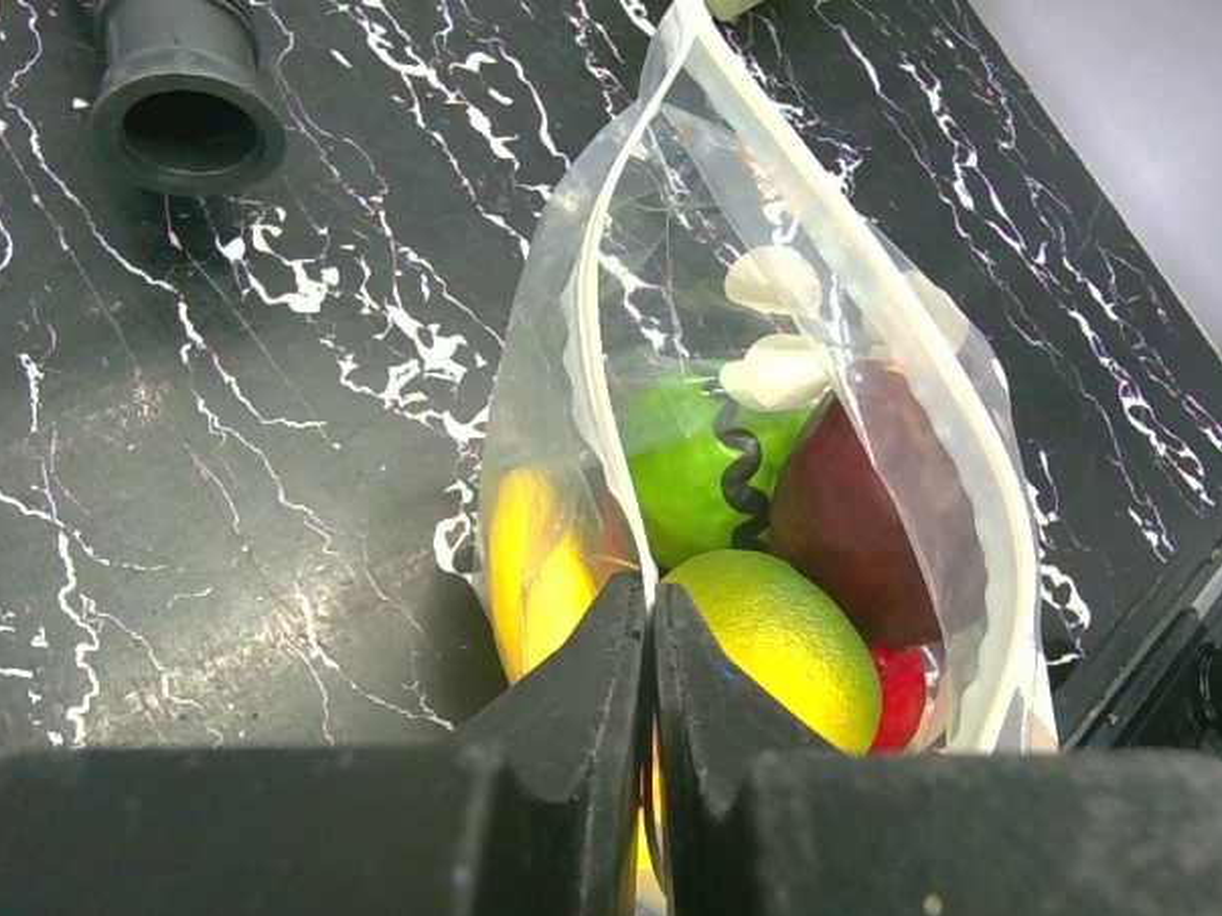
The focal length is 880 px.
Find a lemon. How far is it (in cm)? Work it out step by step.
Pixel: (779, 639)
Edge pixels: (698, 557), (881, 718)
Apparent span = √((881 − 698)² + (718 − 557)²) = 244 px
Real span ≈ 6.3 cm
Distance = focal length × real span / apparent span = 880 × 6.3 / 244 = 22.7 cm
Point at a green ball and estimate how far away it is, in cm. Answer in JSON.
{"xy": [688, 469], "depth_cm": 23.1}
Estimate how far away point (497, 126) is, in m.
0.39
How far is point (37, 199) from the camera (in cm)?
29.5
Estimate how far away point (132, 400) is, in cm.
28.7
